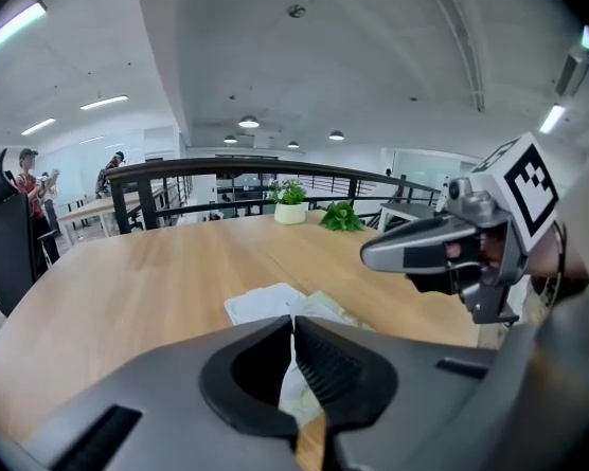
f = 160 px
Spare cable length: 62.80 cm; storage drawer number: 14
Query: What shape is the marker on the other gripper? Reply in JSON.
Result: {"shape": "square"}
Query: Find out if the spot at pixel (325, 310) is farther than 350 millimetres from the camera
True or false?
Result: false
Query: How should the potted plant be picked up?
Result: Grip it gently by the sides of its pot and keep it upright so that the leaves aren't crushed.
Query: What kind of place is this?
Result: An indoor open office or lab space
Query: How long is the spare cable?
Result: 62.80 cm
